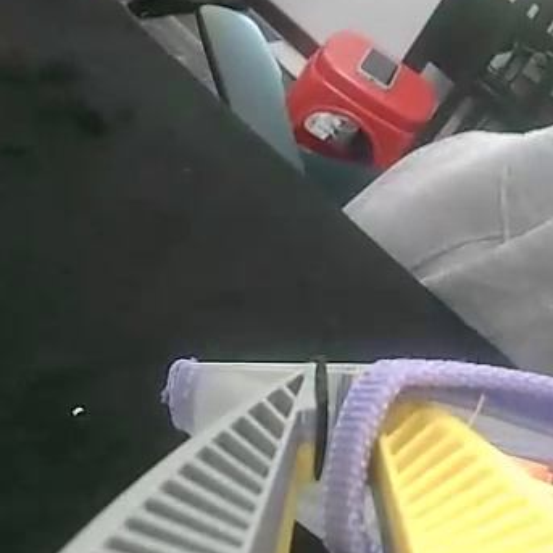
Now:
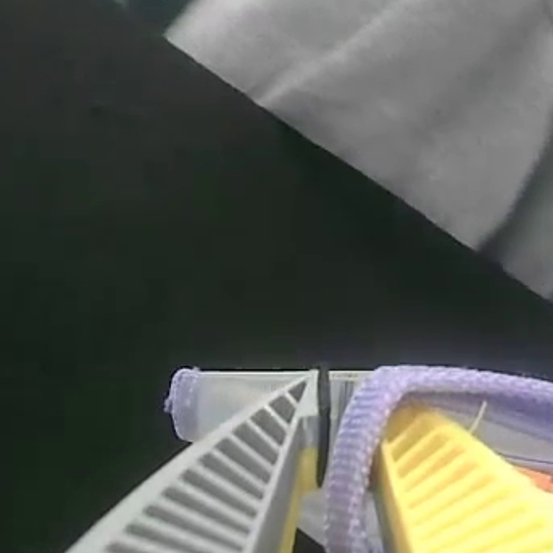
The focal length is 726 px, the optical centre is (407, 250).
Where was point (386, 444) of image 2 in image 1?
moved
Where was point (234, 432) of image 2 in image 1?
on the gripper
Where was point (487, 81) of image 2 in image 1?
out of view
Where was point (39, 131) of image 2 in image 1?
[238, 287]
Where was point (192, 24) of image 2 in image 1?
[367, 203]
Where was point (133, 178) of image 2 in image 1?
[310, 340]
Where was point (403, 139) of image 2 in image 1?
out of view
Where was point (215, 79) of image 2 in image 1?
[386, 256]
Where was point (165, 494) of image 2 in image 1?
on the gripper
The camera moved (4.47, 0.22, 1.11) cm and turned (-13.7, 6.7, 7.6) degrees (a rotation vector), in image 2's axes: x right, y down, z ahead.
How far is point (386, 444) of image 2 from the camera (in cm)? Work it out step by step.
Same point in image 1: it moved, so can't triangulate
Depth by eye: about 11.9 cm
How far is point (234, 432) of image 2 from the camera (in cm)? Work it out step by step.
Same point in image 1: it moves with the camera, so can't triangulate
Depth by eye: about 11.1 cm
